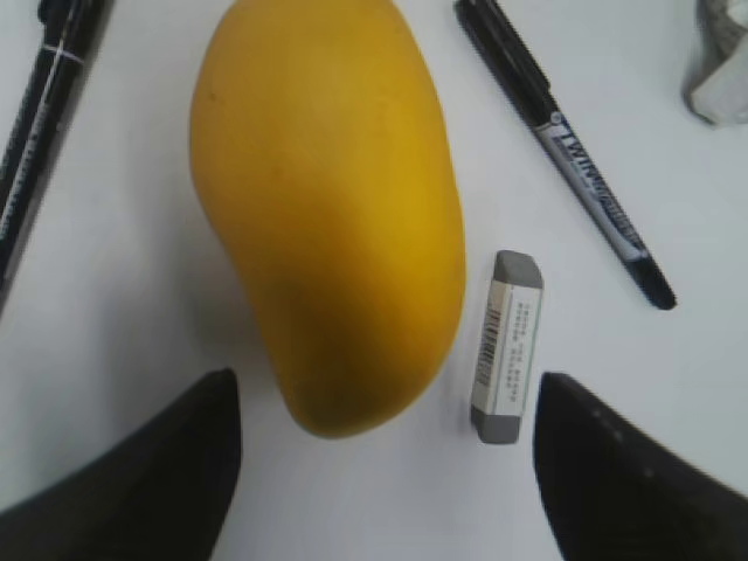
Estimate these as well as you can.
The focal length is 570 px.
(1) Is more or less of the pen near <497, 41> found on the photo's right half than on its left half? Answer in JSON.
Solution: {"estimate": "more"}
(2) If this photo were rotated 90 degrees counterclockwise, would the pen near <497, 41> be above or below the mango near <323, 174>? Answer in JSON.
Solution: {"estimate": "above"}
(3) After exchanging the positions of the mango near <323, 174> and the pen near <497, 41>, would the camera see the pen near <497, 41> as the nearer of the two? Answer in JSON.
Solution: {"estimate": "yes"}
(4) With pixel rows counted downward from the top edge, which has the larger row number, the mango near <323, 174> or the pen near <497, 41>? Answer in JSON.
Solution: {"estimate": "the mango"}
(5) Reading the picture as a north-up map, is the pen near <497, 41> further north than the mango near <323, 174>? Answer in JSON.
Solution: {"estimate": "yes"}
